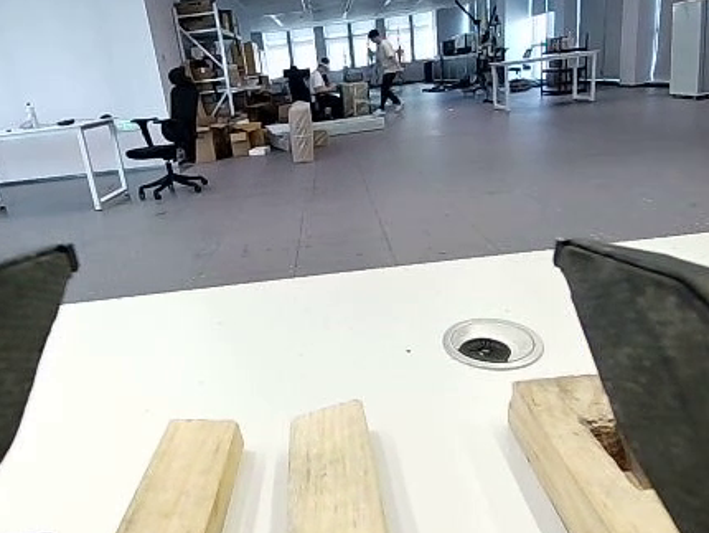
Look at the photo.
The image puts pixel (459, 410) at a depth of 28.1 cm.
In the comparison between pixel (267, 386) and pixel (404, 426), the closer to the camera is pixel (404, 426).
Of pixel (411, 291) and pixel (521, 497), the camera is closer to pixel (521, 497).
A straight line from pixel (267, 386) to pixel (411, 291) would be 17.3 cm long.
